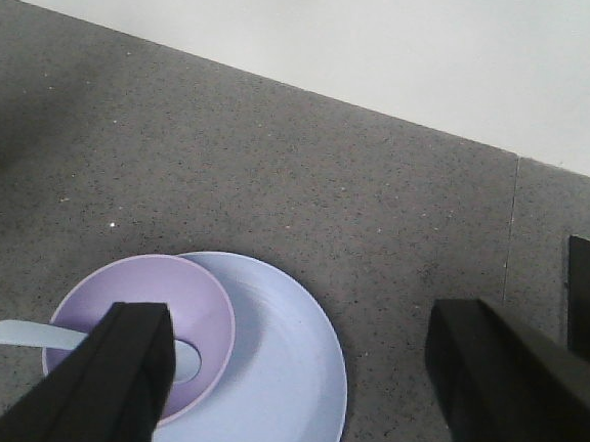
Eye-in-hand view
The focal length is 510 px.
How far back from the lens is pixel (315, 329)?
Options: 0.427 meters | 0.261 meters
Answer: 0.427 meters
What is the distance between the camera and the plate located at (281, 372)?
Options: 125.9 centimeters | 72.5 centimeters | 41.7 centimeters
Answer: 41.7 centimeters
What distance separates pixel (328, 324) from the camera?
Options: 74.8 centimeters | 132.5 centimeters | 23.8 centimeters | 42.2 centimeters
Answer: 42.2 centimeters
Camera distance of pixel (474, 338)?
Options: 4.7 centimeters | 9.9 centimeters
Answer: 9.9 centimeters
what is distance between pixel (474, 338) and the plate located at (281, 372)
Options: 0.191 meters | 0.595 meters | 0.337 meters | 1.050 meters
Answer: 0.337 meters
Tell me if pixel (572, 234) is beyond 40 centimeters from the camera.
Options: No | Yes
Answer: Yes
